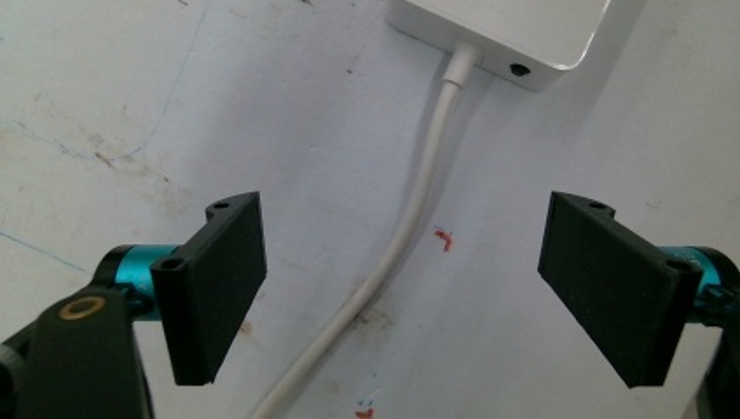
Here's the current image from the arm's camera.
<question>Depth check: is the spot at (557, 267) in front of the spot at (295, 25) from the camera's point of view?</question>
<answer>Yes</answer>
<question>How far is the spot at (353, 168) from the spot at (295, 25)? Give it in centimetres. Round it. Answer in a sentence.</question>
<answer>Going straight from the spot at (353, 168) to the spot at (295, 25) covers 7 centimetres.</answer>
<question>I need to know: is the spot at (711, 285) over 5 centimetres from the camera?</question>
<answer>Yes</answer>
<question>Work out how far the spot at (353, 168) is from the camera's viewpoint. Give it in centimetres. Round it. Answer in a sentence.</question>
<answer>The distance from the camera to the spot at (353, 168) is 18 centimetres.</answer>
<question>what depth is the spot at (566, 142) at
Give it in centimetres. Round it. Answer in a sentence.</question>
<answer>The camera is separated from the spot at (566, 142) by 18 centimetres.</answer>
